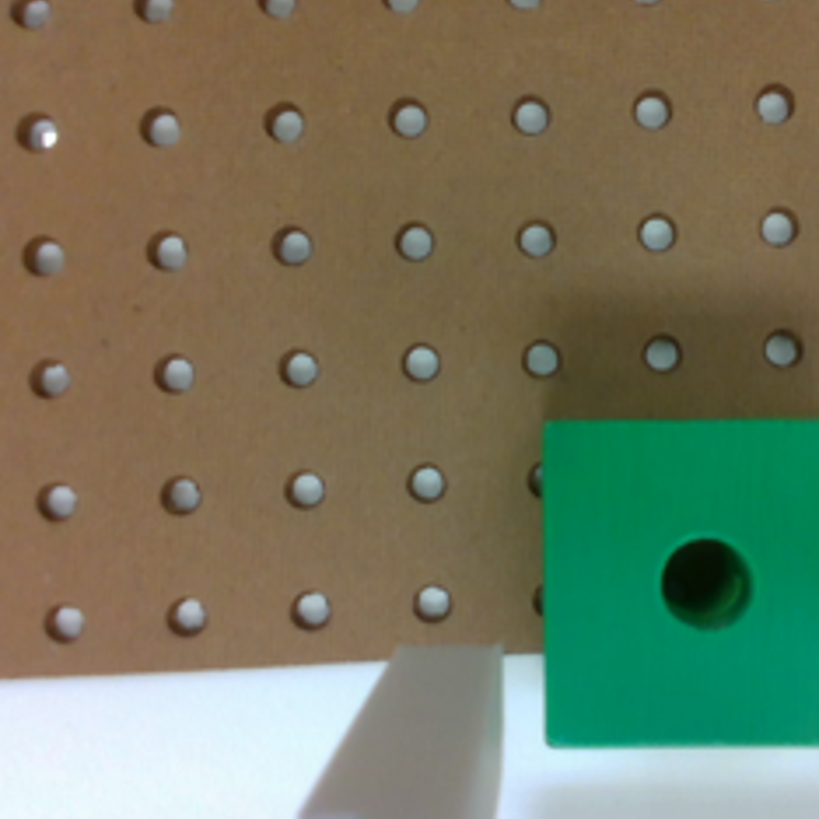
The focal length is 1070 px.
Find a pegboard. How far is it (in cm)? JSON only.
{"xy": [344, 61], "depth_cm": 21.6}
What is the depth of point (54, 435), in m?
0.22
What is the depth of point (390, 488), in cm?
21.7
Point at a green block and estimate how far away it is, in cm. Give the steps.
Location: (733, 568)
Edge pixels: (707, 425), (707, 743)
Apparent size = 743 - 425 = 318 px
True size ~ 5.6 cm
Distance from the camera = focal length * true size / apparent size = 1070 * 5.6 / 318 = 18.8 cm
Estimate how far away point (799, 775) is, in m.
0.22
